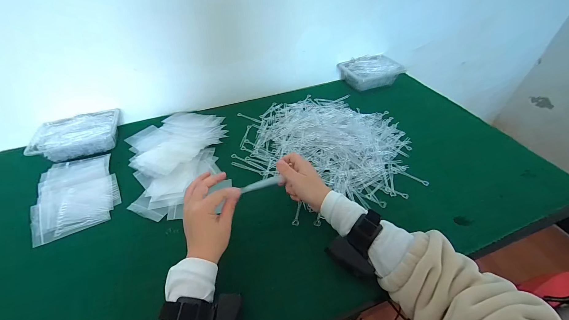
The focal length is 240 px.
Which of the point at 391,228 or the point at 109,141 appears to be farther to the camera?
the point at 109,141

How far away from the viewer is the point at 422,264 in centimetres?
31.7

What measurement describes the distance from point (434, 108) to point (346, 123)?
375 millimetres

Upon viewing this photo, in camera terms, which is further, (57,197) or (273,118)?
(273,118)

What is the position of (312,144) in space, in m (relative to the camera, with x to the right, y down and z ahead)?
(0.067, -0.036, 0.581)

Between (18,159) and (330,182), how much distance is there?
29.83 inches

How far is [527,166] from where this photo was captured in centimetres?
55.8

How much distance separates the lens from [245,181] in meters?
0.53

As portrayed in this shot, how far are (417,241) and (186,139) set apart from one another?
19.48 inches

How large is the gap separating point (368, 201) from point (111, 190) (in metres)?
0.52

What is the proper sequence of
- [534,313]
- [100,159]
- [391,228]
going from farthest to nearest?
[100,159]
[391,228]
[534,313]

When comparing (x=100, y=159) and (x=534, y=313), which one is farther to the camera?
(x=100, y=159)

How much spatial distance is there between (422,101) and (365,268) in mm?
669

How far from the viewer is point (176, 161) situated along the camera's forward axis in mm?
533

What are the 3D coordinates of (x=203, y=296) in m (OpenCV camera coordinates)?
(-0.103, 0.176, 0.314)

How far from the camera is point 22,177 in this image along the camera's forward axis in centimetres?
58.7

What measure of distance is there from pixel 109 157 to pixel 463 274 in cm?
70.4

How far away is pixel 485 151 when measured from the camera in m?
0.67

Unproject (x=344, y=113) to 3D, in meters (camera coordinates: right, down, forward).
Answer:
(0.159, -0.124, 0.650)

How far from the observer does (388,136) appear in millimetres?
597

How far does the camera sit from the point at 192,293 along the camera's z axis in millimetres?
311

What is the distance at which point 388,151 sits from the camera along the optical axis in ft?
1.86

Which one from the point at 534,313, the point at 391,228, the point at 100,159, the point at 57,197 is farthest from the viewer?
the point at 100,159
